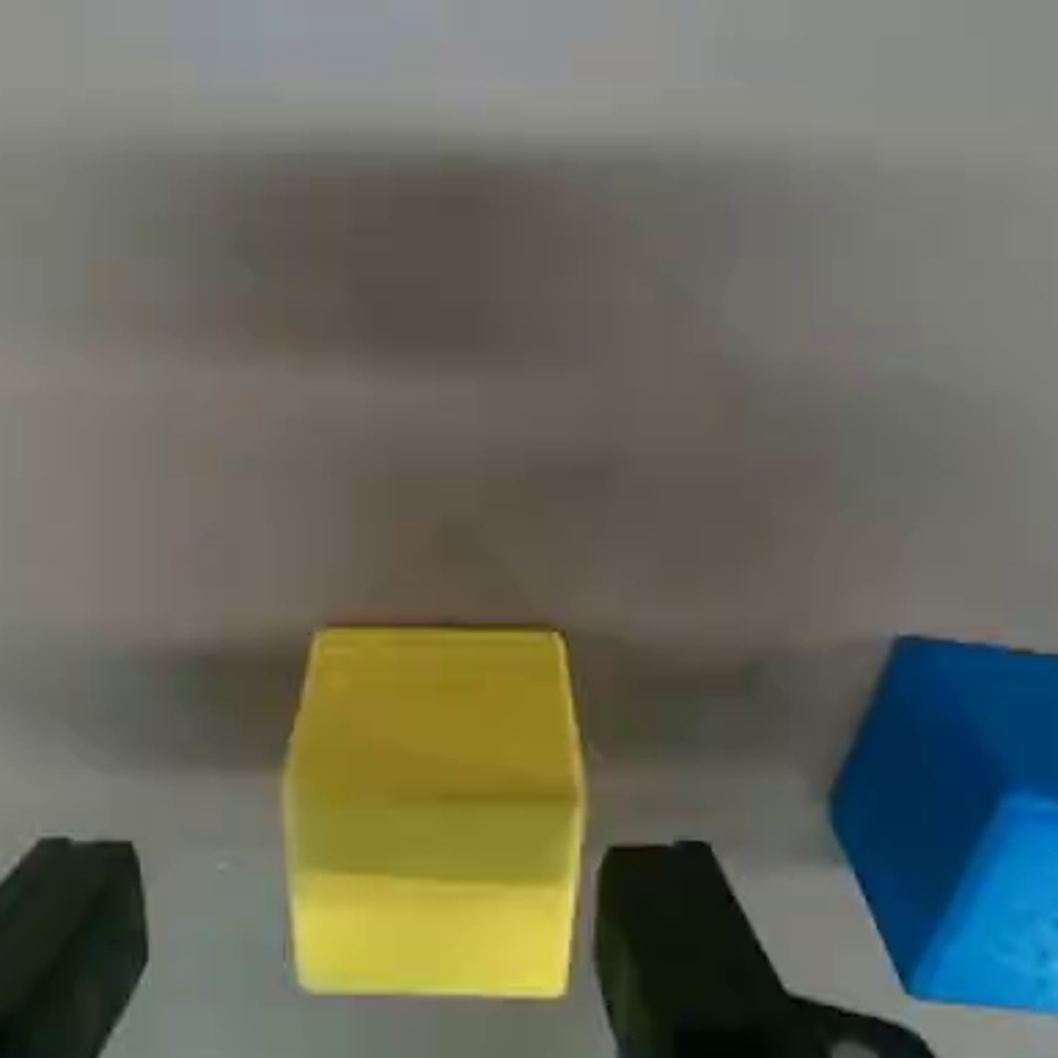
the blue cube at (1040,825) camera range	0.169 m
the yellow cube at (438,809) grip opening	0.047 m
the yellow cube at (438,809) longest dimension	0.066 m
sensor-to-yellow cube at (438,809) distance	0.165 m
